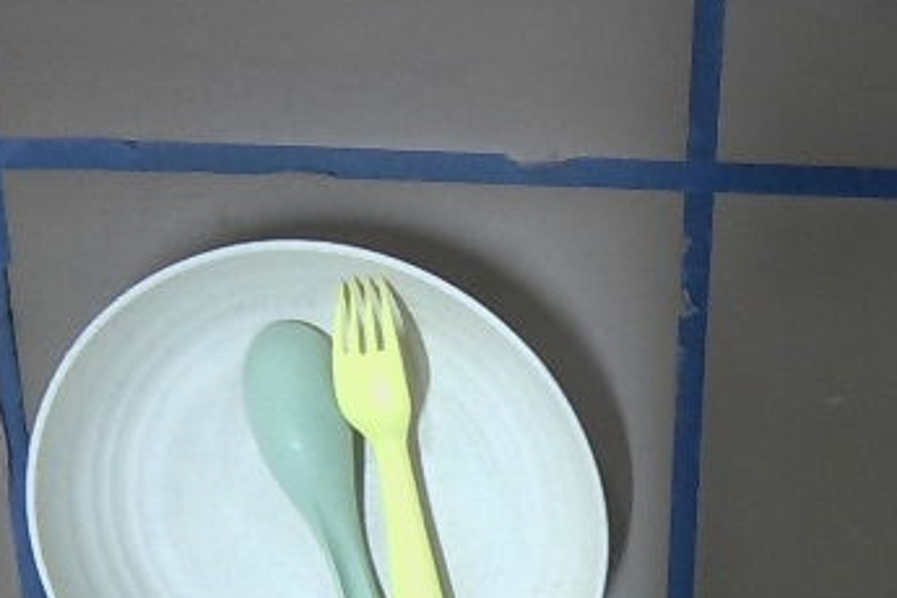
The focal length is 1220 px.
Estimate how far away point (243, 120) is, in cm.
40.1
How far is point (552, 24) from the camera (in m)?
0.388
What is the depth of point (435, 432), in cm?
42.8
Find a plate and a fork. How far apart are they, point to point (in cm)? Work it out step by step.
Plate: at (188, 588), depth ≈ 44.3 cm
Fork: at (367, 367), depth ≈ 40.3 cm
Offset in the image plane ≈ 10.7 cm
Depth offset = 44.3 - 40.3 = 4.0 cm
Distance = √(offset in the image plane² + depth offset²) = √(10.7² + 4.0²) = 11.4 cm
